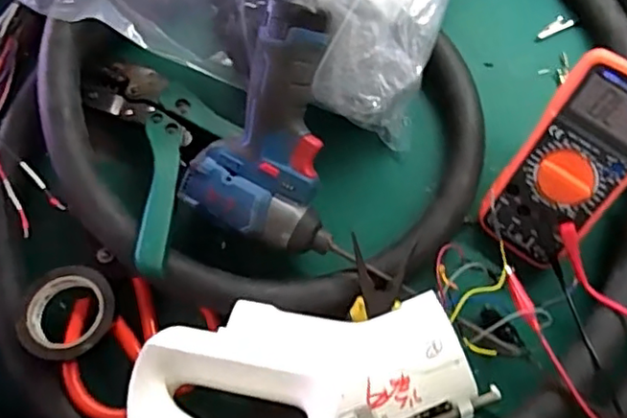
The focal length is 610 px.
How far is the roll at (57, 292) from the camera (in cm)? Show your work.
Endpoints: (18, 317), (114, 317)
Physical span ≈ 7.2 cm
Span in the image = 114 − 18 = 96 px
Depth = focal length × physical span / span in the image = 610 × 7.2 / 96 = 45.8 cm
